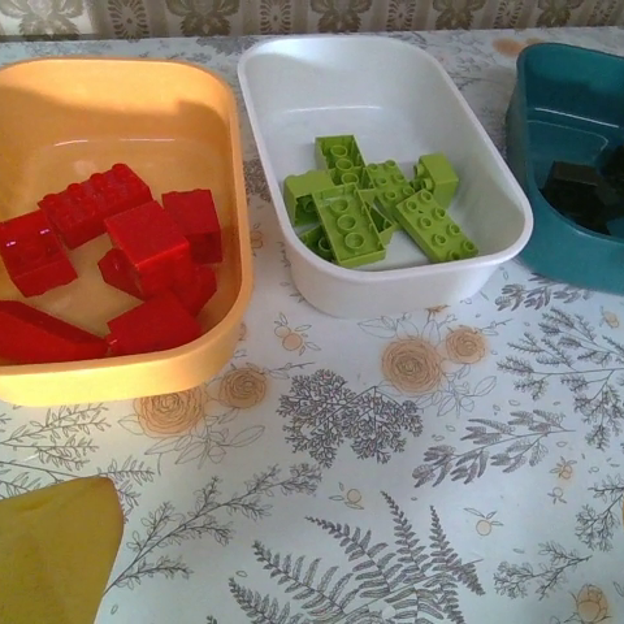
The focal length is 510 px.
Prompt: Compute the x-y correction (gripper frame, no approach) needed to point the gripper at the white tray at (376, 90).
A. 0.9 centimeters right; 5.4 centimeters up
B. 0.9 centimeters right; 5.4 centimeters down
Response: A

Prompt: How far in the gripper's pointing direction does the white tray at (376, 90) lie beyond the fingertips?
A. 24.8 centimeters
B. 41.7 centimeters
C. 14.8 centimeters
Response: B

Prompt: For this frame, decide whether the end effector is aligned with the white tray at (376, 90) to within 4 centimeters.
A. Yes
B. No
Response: B

